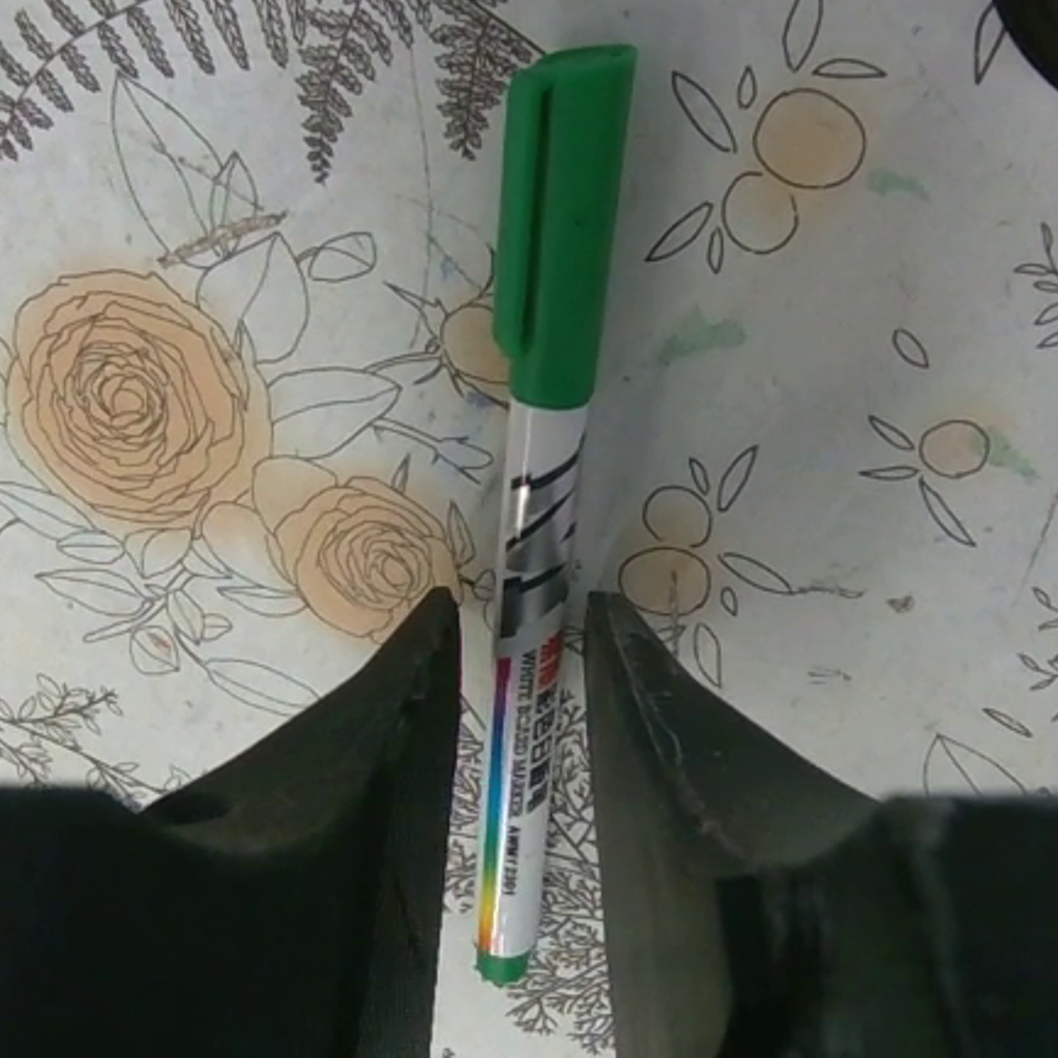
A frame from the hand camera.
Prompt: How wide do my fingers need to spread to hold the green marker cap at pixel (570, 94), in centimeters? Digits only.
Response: 1.3

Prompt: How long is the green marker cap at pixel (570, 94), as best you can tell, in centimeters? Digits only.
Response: 4.1

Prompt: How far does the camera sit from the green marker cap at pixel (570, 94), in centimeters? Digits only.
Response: 11.4

